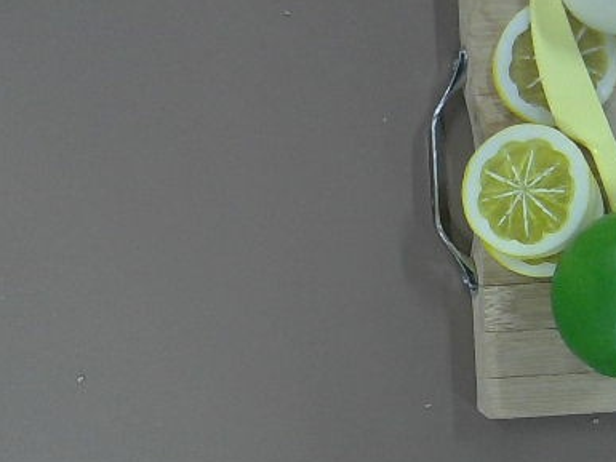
Query: Has the spot at pixel <349, 119> got more than 16 cm of space between it and the camera?
Result: Yep.
Query: How far is the spot at pixel <64, 275> from where the picture was taken? A rough figure will do. Answer in a sentence.
Result: In camera coordinates, the spot at pixel <64, 275> has a depth of 36 cm.
Query: Give me the range from the camera to the spot at pixel <272, 31>. A rough figure will do. Answer in a sentence.
Result: In camera coordinates, the spot at pixel <272, 31> has a depth of 37 cm.
Query: From the camera, how far is the spot at pixel <213, 370>? A rough figure will do. Answer in a sentence.
Result: The estimated depth of the spot at pixel <213, 370> from the camera is 36 cm.
Query: Q: distance between the spot at pixel <349, 119> and the spot at pixel <237, 149>? A rough figure will do. Answer in a sentence.
Result: The estimated distance from the spot at pixel <237, 149> to the spot at pixel <349, 119> is 6 cm.
Query: From where this photo was taken, how far away is the spot at pixel <237, 149>? A rough figure will do. Answer in a sentence.
Result: The spot at pixel <237, 149> appears at a camera distance of 37 cm.
Query: Looking at this photo, what's the depth of the spot at pixel <284, 446>? A rough figure will do. Answer in a sentence.
Result: The spot at pixel <284, 446> lies at roughly 37 cm from the camera.
